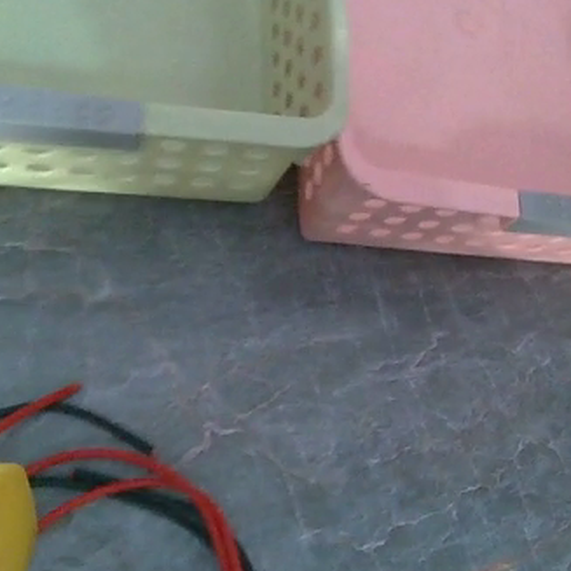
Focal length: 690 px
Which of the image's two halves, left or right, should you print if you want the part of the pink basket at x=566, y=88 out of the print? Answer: left
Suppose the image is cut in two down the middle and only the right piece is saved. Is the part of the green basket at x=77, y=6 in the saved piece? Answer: no
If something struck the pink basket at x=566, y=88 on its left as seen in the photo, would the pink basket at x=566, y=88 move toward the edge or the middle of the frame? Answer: the edge
